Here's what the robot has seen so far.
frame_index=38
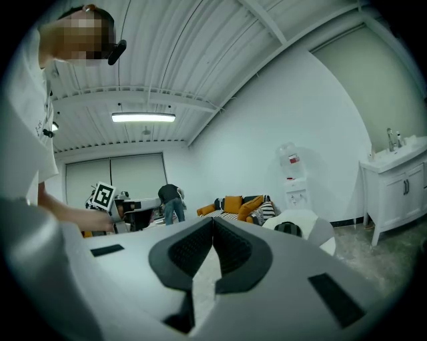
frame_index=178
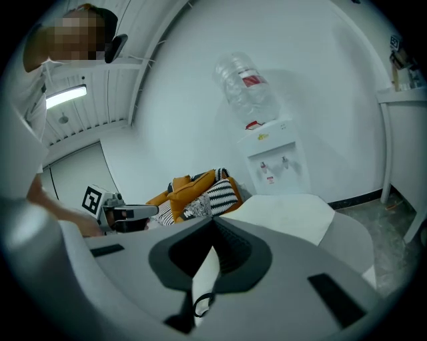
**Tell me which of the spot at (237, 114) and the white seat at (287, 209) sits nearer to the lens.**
The white seat at (287, 209)

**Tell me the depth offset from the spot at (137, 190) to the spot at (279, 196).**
About -1.80 m

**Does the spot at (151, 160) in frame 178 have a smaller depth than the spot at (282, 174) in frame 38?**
No

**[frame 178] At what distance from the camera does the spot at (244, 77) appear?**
About 0.41 m

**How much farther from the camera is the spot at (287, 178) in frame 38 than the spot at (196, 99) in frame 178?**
0.21 m

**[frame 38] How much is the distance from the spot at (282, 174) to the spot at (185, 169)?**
About 2.96 m

